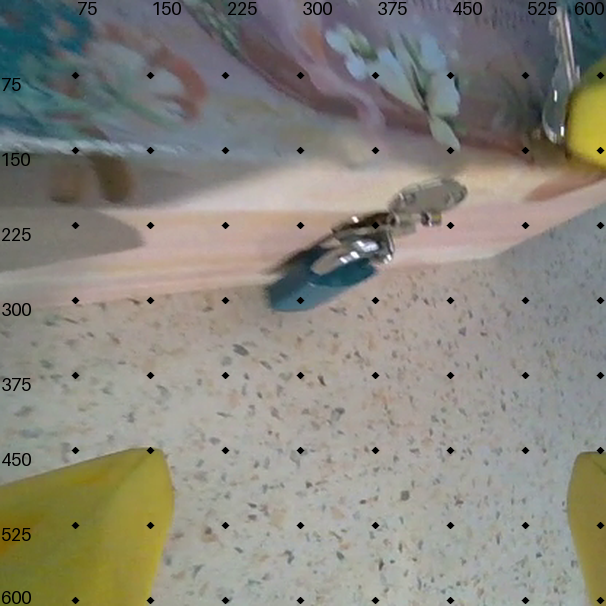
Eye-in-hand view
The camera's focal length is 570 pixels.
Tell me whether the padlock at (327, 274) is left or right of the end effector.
Left

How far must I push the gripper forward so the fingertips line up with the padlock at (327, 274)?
3in

